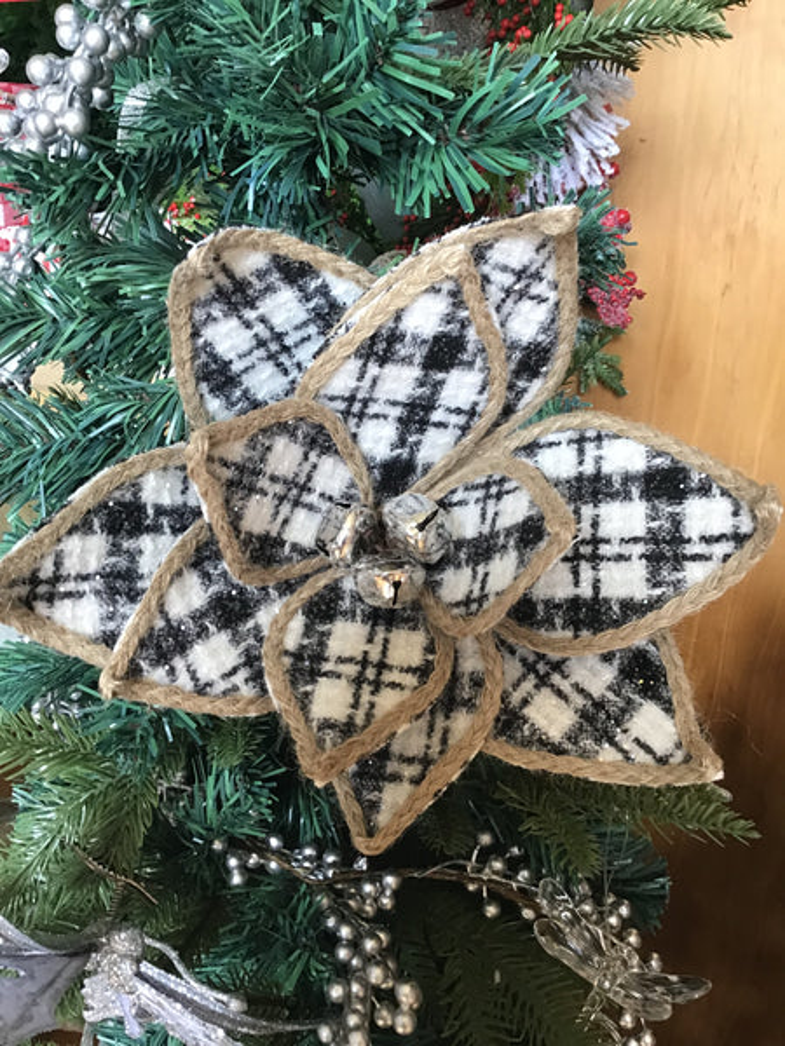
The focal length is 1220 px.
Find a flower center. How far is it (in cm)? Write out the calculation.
Position in the image: (388, 546)
Endpoints: (318, 546), (450, 539)
Size in pixels = sqrt((450 - 318)**2 + (546 - 539)**2) = 132 px
True size ~ 4.4 cm
Depth = focal length * true size / size in pixels = 1220 * 4.4 / 132 = 40.7 cm
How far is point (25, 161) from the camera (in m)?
0.51
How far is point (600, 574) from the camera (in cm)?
42.4
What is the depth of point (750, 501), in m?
0.40
